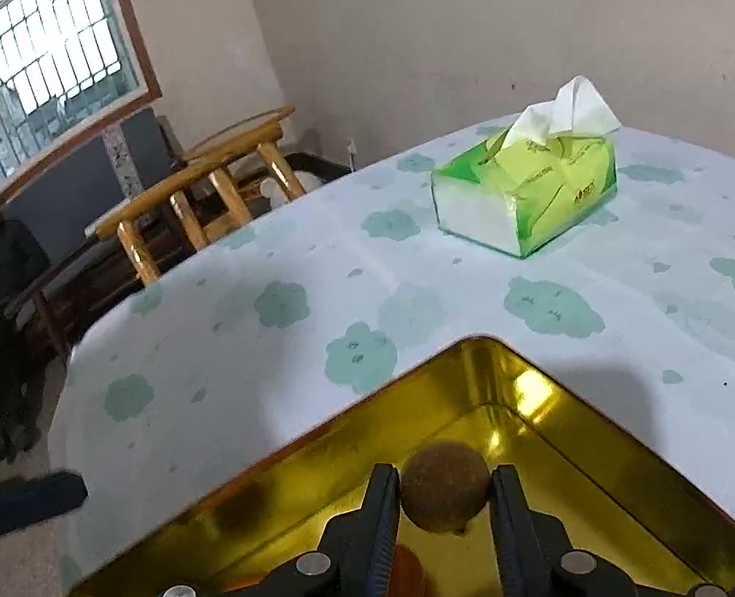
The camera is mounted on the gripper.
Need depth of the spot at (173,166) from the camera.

~2040 millimeters

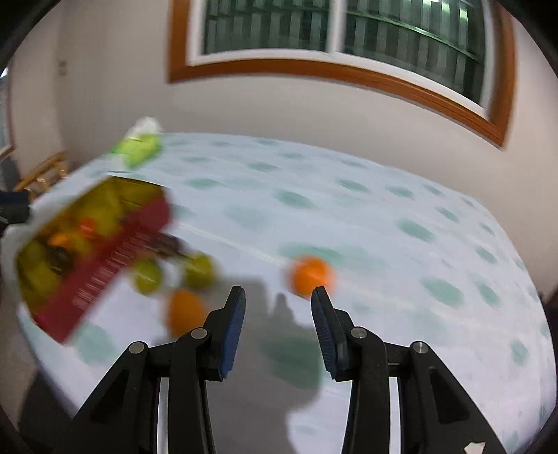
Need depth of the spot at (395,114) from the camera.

~582 millimeters

